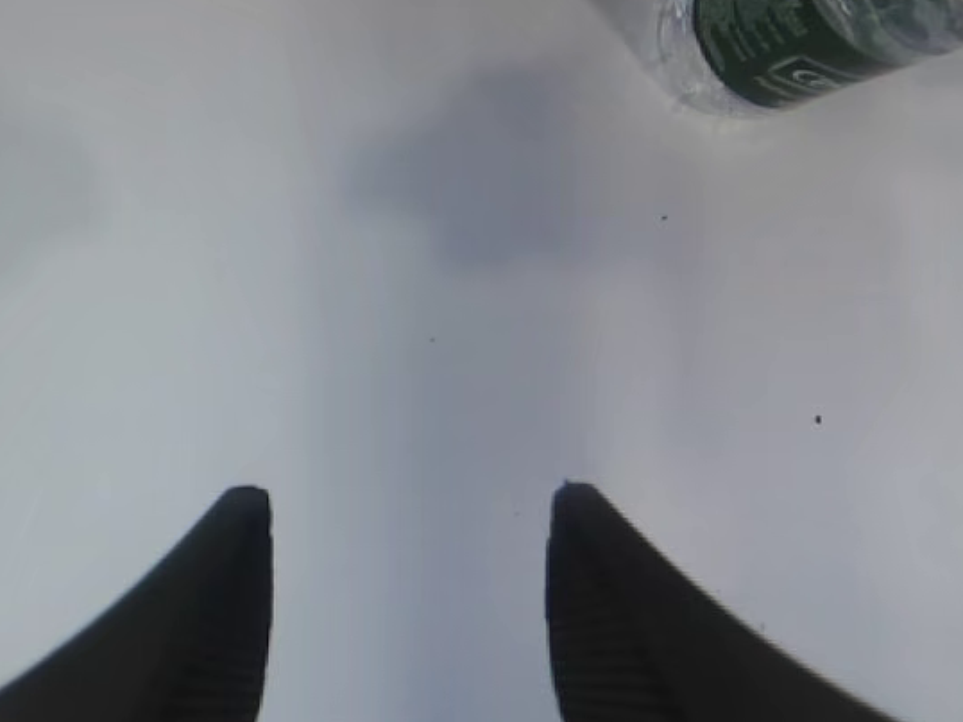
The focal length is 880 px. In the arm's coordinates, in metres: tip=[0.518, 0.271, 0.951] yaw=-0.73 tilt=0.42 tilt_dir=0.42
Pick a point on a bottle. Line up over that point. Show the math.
Bottle: pixel (808, 6)
Where the gripper would land: (310, 420)
Gap right in the image ~ 0.124 m
Gap up in the image ~ 0.116 m
Image right, in the arm's axes = (cos(yaw), sin(yaw)) = (cos(-0.73), sin(-0.73)) = (0.745, -0.667)
Image up, in the arm's axes = (-sin(yaw), cos(yaw)) = (0.667, 0.745)
Move = gap right * image right + gap up * image up = 0.124 * (0.745, -0.667) + 0.116 * (0.667, 0.745) = (0.170, 0.004) m
Target = tip + move = (0.518, 0.271) + (0.170, 0.004) = (0.688, 0.275) m
Length of the move = sqrt(0.170**2 + 0.004**2) = 0.170 m
Lined up before the move (within 0.02 m)? 0.170 >= 0.02, so no
